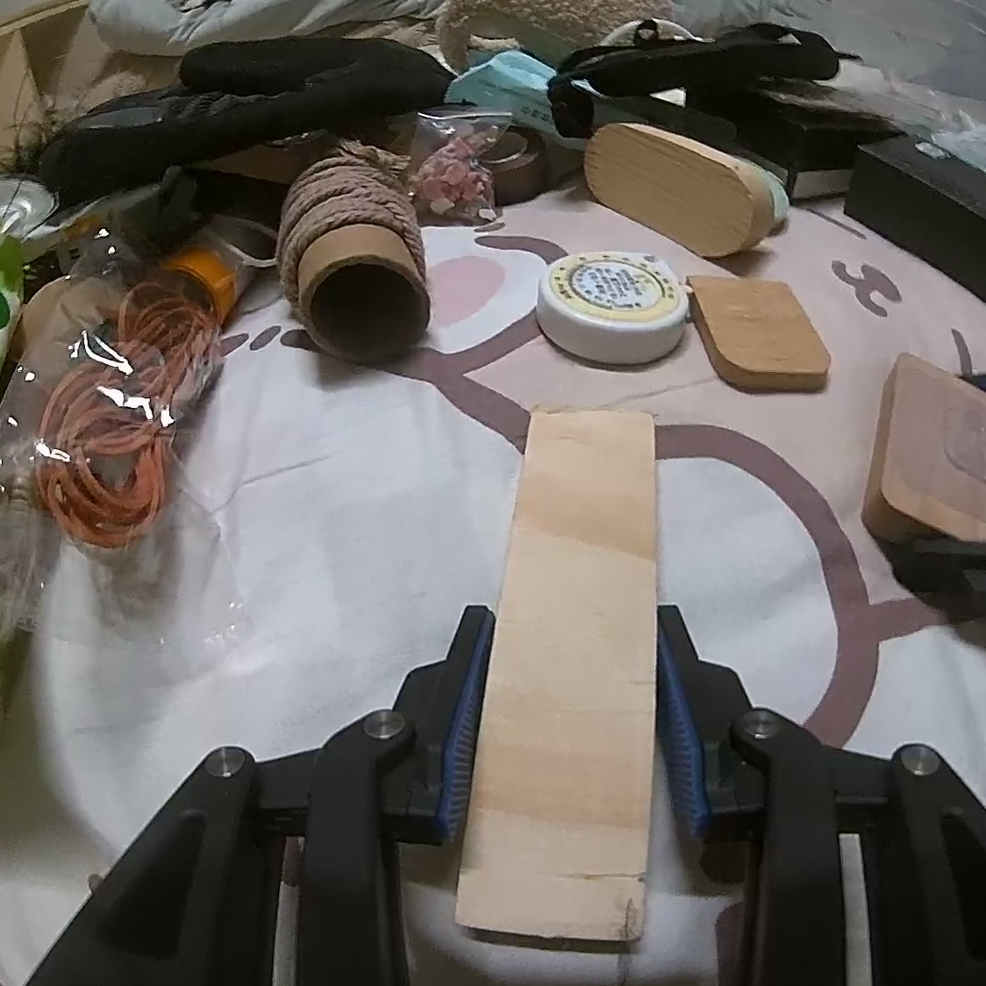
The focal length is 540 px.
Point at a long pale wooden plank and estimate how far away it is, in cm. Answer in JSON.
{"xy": [564, 758], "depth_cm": 8.3}
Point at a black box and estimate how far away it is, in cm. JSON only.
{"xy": [964, 219], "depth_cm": 18.1}
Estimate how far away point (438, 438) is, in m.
0.148
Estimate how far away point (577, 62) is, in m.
0.198
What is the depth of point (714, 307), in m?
0.172
